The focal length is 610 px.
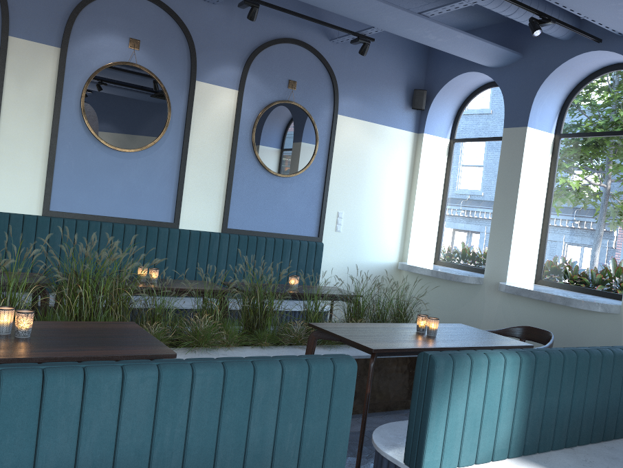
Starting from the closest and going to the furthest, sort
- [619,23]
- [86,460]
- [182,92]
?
[86,460], [619,23], [182,92]

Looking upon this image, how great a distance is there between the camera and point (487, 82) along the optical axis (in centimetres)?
760

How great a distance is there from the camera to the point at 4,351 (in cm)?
254

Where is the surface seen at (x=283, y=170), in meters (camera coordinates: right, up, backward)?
(-0.31, 0.72, -6.90)

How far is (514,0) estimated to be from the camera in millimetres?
5126

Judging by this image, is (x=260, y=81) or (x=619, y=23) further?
(x=260, y=81)

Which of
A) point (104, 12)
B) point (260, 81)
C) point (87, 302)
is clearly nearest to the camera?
point (87, 302)

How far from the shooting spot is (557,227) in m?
6.63

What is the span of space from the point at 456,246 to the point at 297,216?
222cm

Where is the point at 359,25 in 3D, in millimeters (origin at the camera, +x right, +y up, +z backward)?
(572, 2488, -7280)

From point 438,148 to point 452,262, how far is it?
151cm

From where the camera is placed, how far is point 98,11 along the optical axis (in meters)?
5.71

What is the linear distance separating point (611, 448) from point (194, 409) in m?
2.36

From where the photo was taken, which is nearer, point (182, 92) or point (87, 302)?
point (87, 302)

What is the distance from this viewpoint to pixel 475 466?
2.70 m

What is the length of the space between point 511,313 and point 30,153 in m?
4.99

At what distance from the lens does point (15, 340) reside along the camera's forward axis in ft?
8.95

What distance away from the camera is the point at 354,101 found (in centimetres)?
735

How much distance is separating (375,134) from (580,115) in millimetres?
2341

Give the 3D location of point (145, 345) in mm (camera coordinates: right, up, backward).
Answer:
(-787, -530, -2908)

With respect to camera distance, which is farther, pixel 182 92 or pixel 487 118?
pixel 487 118

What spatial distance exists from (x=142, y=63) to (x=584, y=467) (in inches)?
201

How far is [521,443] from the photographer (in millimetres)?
2865
